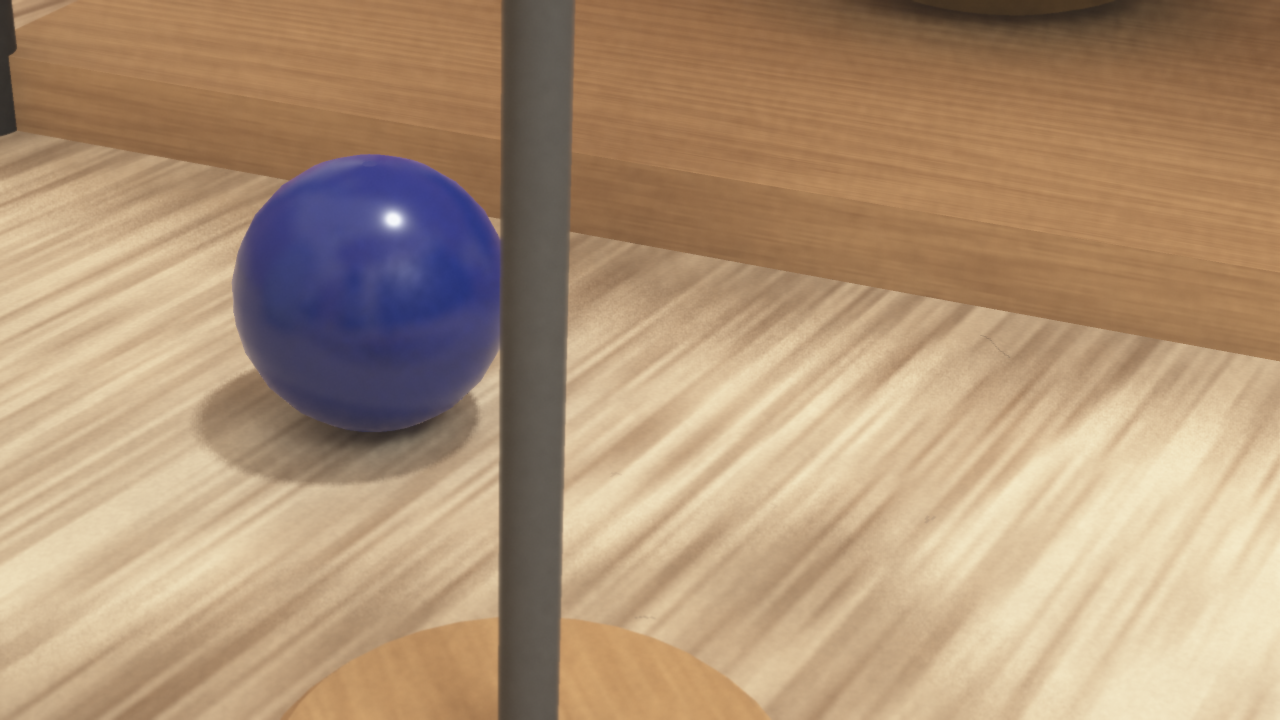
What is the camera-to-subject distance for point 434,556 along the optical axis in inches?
10.22

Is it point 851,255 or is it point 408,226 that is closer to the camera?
point 408,226

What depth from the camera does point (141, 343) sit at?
310mm

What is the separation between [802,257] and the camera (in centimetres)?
34.1

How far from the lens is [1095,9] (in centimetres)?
43.6

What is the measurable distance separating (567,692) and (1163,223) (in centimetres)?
15.6

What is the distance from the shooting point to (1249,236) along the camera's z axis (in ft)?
1.069

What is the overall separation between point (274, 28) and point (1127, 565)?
0.718ft

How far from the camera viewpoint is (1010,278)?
0.330 metres

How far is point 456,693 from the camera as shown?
0.221m

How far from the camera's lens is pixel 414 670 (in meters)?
0.224

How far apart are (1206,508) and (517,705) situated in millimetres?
120

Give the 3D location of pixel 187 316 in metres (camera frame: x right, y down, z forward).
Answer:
(-0.073, -0.007, 0.319)

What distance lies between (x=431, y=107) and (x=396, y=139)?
1.1 cm

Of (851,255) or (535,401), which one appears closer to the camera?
(535,401)

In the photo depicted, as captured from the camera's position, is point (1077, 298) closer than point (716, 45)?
Yes

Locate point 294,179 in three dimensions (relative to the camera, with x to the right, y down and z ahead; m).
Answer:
(-0.049, -0.025, 0.277)
